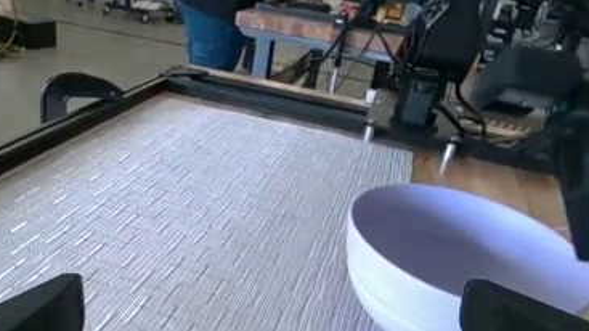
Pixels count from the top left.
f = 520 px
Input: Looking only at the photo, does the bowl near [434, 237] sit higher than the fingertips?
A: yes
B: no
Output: A
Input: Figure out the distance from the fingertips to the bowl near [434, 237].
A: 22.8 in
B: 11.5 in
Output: B
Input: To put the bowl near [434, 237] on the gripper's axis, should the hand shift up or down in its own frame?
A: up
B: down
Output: B
